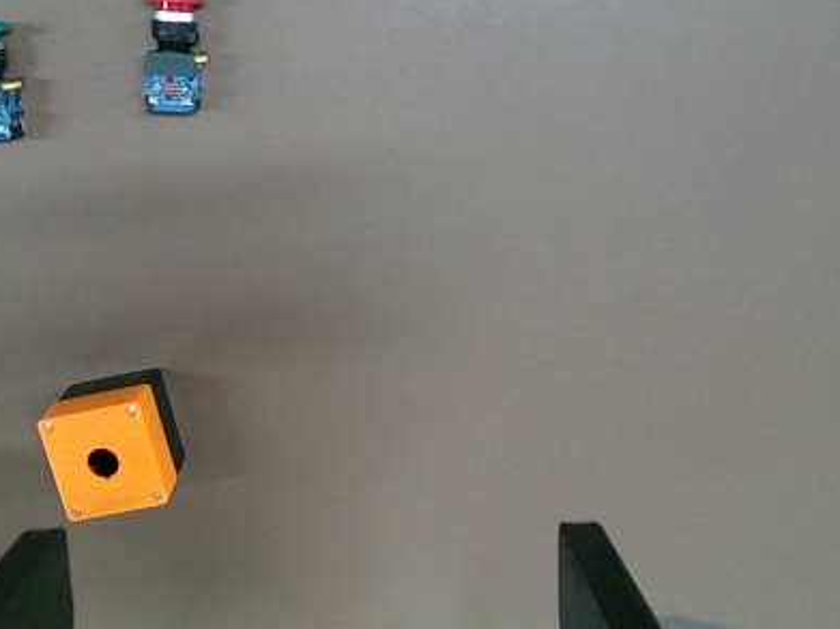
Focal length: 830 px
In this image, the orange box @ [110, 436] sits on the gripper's left.
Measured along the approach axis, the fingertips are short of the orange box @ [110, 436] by thirty-nine centimetres.
